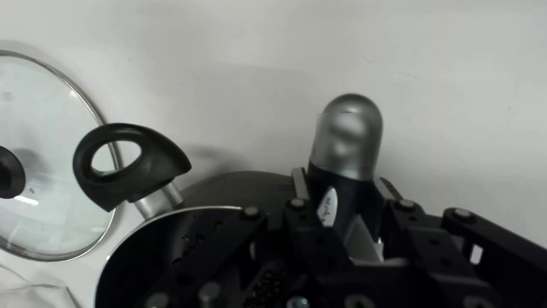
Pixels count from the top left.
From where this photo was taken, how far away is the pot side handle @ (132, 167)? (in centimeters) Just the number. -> 22.3
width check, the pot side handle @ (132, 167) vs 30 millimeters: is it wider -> yes
